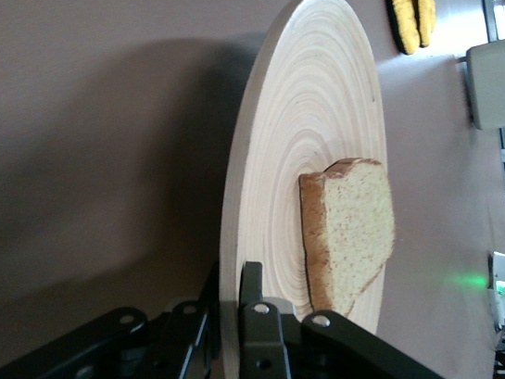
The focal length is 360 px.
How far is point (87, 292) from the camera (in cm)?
16.9
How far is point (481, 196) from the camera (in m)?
1.086
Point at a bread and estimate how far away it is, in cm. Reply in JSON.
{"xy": [352, 231], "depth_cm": 26.3}
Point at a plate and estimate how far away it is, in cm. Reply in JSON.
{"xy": [310, 120], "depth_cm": 24.5}
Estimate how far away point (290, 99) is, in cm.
21.9
